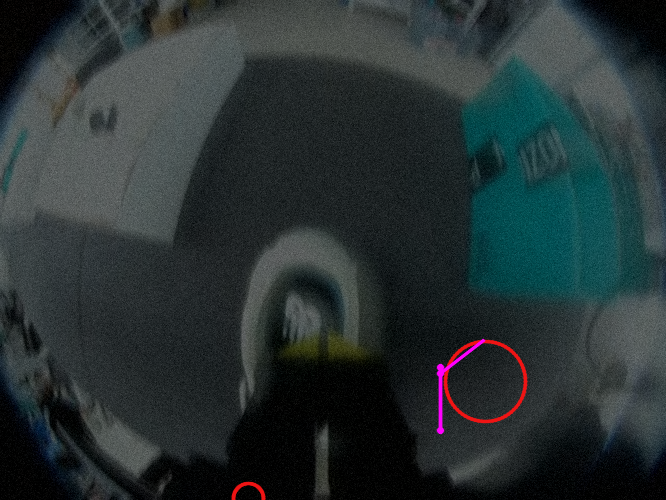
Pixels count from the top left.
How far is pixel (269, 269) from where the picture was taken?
That's 14 cm.
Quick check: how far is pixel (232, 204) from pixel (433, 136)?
roughly 27 cm
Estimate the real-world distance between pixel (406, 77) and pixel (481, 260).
Close to 30 cm.
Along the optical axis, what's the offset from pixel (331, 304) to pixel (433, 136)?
Pixel (433, 136) is farther by 11 cm.
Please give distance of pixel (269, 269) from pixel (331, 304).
It's about 5 cm.
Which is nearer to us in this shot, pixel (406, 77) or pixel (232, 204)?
Looks like pixel (232, 204).
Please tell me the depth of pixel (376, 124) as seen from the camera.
24 cm, roughly.
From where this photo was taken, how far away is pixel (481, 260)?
Close to 21 cm.
